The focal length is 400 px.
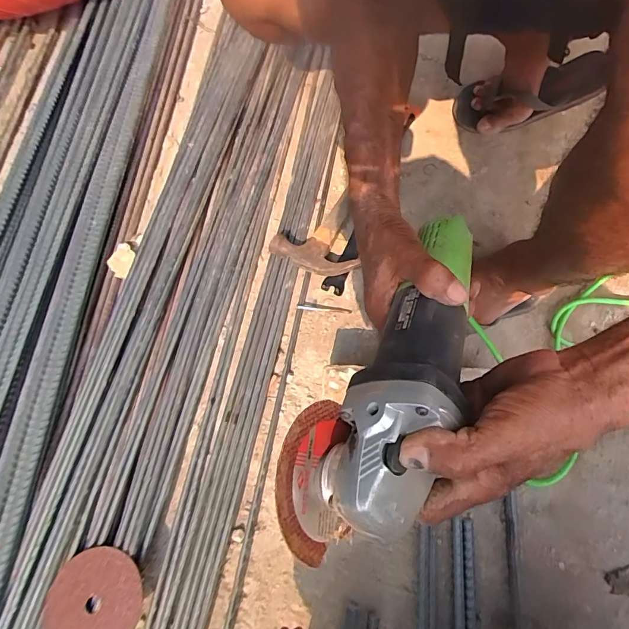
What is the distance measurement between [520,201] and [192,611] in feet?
2.175

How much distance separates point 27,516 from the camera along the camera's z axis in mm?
528

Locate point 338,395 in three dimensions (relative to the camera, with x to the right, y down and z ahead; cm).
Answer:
(3.0, 8.5, 45.8)

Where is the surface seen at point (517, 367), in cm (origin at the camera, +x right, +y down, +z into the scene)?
(14.0, 3.5, 26.4)

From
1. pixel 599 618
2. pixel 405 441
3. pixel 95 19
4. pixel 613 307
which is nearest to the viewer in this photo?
pixel 405 441

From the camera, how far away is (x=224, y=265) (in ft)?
1.948

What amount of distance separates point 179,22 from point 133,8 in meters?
0.093

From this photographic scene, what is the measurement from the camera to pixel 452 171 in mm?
591

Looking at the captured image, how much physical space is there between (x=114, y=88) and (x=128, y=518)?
687mm

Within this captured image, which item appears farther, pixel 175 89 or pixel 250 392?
pixel 175 89

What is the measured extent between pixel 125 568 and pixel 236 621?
0.447 feet

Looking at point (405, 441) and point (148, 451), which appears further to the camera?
point (148, 451)

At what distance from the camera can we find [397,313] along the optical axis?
0.299 metres

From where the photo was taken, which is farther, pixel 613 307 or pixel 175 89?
pixel 175 89

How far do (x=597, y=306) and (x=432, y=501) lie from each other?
0.449 metres

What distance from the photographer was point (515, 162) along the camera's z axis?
581 mm

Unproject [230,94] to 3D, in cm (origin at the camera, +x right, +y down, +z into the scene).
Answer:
(-14.1, -38.6, 67.7)

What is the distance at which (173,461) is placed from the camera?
0.544 meters

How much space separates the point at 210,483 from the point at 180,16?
0.865 metres

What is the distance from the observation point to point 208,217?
0.626 m

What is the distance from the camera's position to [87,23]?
80.4 cm

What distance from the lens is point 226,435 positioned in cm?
53.9

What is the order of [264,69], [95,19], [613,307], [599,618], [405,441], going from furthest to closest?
[95,19]
[264,69]
[613,307]
[599,618]
[405,441]
